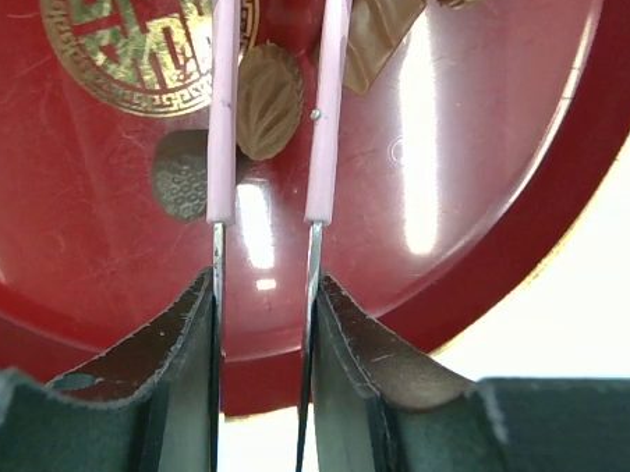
Prompt: the depth at pixel 257,49 (millimetres)? Number only.
Response: 167

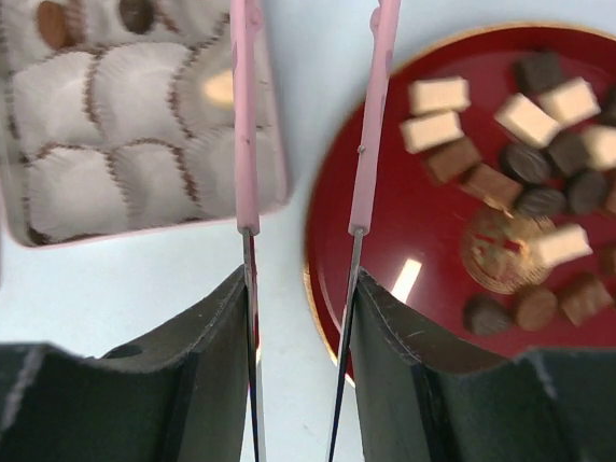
Prompt: the depth at pixel 434,167 (millimetres)? Number only.
Response: 289

